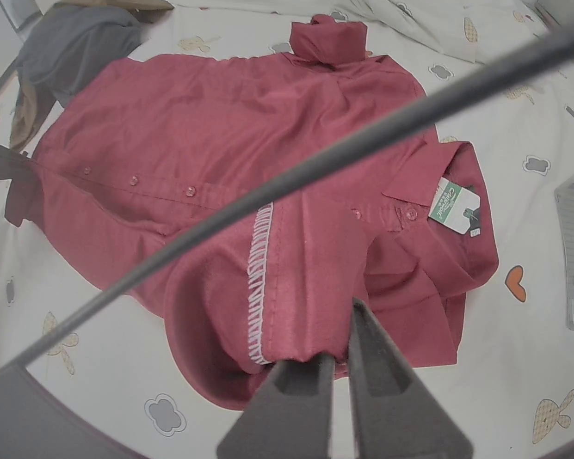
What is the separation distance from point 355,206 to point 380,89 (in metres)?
0.18

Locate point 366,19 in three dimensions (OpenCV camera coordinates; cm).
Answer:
(14.1, -41.9, 34.5)

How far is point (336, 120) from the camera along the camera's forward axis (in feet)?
0.89

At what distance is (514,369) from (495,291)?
0.311 ft

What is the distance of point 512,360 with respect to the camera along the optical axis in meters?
0.17

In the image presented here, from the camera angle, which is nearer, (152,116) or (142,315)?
(142,315)

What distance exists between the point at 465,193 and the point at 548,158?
0.22 meters

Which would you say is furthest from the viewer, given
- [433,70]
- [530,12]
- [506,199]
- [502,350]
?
[530,12]

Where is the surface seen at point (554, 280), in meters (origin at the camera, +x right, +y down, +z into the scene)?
(0.321, 0.087, 0.183)

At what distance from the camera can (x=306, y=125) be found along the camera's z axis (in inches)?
10.86

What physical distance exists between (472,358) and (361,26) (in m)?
0.43

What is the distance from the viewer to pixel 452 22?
0.25m

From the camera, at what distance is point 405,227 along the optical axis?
0.734 feet

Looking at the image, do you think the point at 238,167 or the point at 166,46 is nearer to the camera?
the point at 238,167

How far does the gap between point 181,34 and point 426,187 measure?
0.55 meters

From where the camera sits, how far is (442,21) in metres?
0.26

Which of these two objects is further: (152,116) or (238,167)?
(152,116)

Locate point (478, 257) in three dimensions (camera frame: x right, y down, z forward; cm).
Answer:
(18.6, 3.6, 19.1)

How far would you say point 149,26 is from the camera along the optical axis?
0.43 m

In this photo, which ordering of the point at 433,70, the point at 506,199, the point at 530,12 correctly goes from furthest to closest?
the point at 530,12 > the point at 433,70 > the point at 506,199

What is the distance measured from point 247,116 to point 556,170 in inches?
18.78

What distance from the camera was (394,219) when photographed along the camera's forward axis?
0.23 metres

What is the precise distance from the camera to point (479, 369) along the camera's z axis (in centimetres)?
18.1
